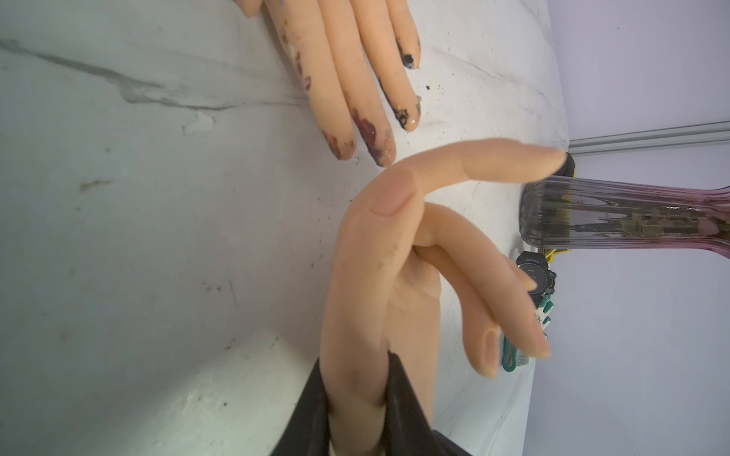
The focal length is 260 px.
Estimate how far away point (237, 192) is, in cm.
10.0
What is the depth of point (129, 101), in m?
0.077
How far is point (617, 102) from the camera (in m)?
0.548
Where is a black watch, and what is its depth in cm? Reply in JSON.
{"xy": [530, 262], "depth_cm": 34.8}
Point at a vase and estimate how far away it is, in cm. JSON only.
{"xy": [574, 212], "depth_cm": 35.2}
